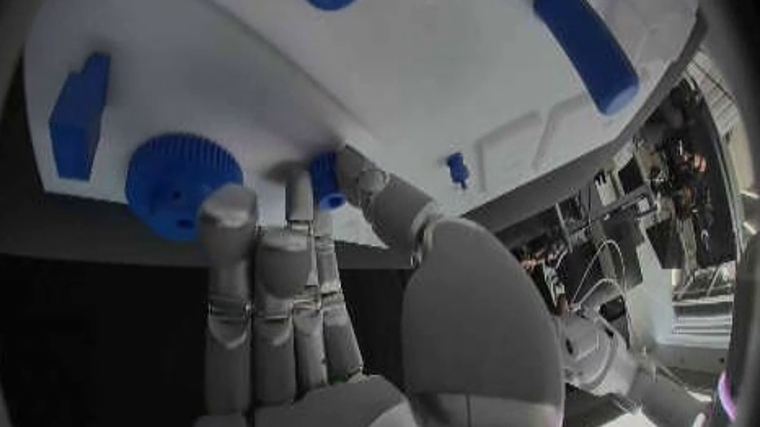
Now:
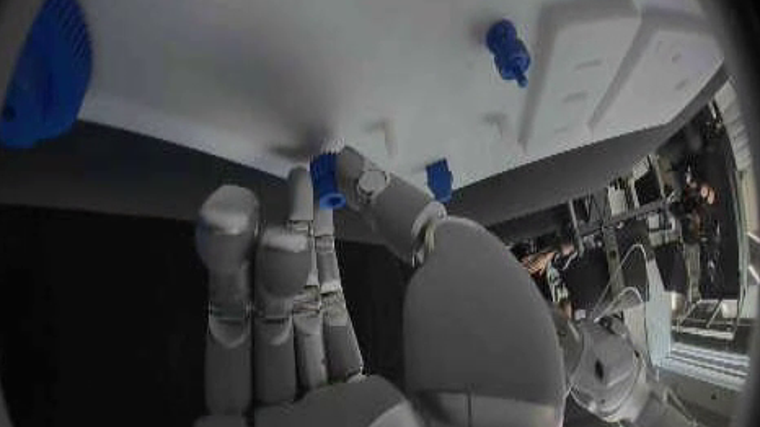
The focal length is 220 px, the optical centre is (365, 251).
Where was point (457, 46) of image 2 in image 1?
[430, 168]
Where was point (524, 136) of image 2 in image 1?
[484, 188]
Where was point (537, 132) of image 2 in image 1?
[492, 185]
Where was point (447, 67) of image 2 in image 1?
[425, 176]
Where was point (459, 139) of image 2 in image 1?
[437, 201]
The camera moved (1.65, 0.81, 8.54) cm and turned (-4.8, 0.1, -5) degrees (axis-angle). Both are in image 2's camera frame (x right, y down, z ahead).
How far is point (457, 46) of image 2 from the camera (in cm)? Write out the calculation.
In image 1: (430, 168)
Lens distortion: too large to triangulate
Depth ~ 7.2 cm
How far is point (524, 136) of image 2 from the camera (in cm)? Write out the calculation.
In image 1: (484, 188)
Lens distortion: too large to triangulate
Depth ~ 13.9 cm
